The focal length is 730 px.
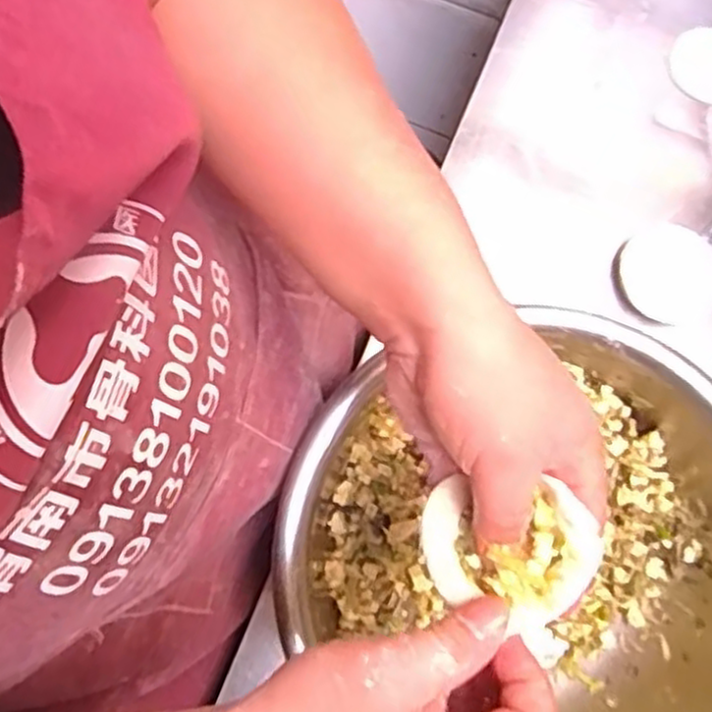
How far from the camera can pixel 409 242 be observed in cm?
29.8

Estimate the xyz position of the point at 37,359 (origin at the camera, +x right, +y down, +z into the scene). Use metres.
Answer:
(-0.103, 0.001, 0.235)

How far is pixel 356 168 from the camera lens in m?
0.301

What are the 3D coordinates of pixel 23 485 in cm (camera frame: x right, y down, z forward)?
(-11.0, 4.2, 24.1)

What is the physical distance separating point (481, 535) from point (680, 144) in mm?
467

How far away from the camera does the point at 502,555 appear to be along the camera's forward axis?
12.37 inches

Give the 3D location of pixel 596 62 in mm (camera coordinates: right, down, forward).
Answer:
(211, -259, 633)

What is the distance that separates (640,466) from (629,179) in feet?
0.803

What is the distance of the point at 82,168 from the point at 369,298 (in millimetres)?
152

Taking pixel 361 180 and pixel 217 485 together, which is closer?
pixel 361 180

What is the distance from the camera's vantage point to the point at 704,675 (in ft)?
1.682

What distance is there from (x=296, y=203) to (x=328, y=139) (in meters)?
0.032

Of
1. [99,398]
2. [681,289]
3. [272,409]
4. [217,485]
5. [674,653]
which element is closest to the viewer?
[99,398]

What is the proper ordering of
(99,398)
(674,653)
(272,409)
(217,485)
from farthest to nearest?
1. (674,653)
2. (272,409)
3. (217,485)
4. (99,398)

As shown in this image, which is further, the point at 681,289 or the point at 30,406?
the point at 681,289

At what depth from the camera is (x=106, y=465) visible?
30.7 centimetres

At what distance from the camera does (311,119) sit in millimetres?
304

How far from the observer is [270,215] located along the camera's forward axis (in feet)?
1.075

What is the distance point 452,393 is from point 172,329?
0.429ft

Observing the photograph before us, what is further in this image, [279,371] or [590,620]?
[590,620]

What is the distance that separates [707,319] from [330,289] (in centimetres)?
40.3

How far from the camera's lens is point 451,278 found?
11.65 inches

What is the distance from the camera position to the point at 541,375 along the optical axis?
29.8 cm
